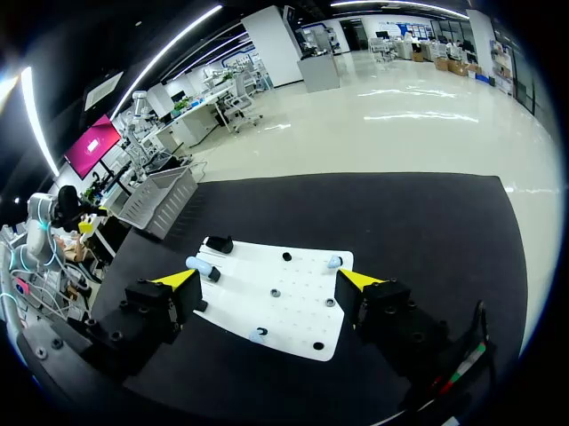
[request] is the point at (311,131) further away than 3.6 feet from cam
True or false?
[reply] true
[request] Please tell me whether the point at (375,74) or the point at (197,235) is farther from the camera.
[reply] the point at (375,74)
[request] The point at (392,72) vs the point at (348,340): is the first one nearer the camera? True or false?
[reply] false
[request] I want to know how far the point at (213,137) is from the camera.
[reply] ~11.5 feet
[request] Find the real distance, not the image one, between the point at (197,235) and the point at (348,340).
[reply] ~1.2 feet
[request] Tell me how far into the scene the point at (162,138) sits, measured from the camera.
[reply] ~11.9 feet
